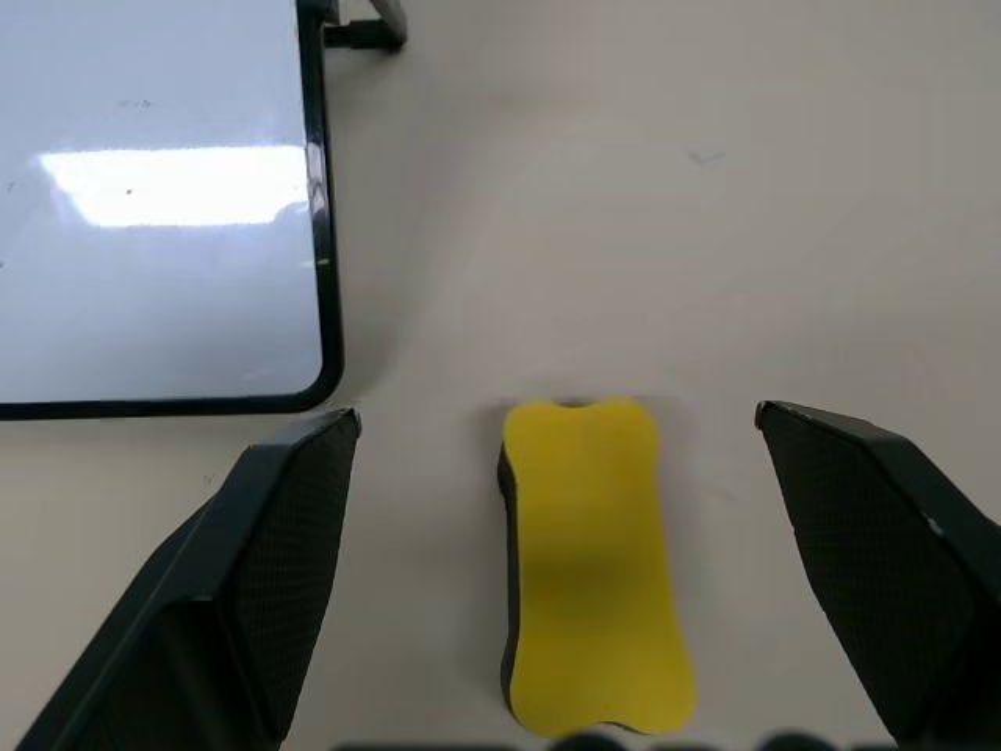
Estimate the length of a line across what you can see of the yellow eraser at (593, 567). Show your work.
Real size ≈ 3.7 cm
Edges: (508, 570), (668, 566)
Size in the image = √((668 − 508)² + (570 − 566)²) = 160 px
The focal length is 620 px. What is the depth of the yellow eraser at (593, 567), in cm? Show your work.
Depth = focal length × real size / size in the image = 620 × 3.7 / 160 = 14.3 cm
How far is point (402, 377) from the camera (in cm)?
17.3
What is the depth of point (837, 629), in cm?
8.0
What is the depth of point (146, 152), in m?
0.15
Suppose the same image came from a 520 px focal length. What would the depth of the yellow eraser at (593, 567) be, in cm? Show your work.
Depth = focal length × real size / size in the image = 520 × 3.7 / 160 = 12.0 cm
